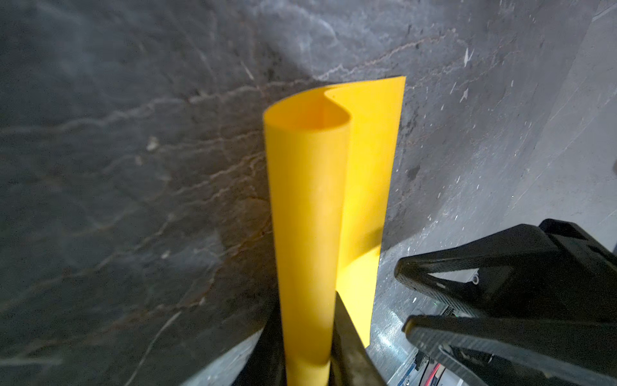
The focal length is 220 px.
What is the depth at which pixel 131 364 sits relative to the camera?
62 millimetres

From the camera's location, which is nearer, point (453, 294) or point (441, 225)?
point (453, 294)

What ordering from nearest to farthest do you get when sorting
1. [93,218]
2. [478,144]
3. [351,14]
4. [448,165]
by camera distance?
[93,218], [351,14], [448,165], [478,144]

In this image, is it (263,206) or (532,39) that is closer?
(263,206)

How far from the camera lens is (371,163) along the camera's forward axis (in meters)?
0.10

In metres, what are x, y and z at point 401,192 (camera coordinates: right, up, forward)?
(0.058, -0.005, 0.132)

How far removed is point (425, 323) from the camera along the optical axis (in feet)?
0.32

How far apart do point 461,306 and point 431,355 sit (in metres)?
0.05

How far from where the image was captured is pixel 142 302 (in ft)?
0.19

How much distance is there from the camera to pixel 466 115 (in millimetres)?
156

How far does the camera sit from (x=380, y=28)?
0.08 m

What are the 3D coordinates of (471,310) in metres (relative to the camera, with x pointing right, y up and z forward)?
(0.104, -0.075, 0.137)

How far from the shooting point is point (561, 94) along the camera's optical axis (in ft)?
1.44

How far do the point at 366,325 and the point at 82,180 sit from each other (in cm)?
18.2

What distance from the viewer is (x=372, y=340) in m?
0.19

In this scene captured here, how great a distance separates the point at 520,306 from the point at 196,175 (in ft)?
0.61

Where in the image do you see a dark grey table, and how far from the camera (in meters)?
(133, 167), 0.047 meters

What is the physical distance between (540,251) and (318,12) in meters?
0.15
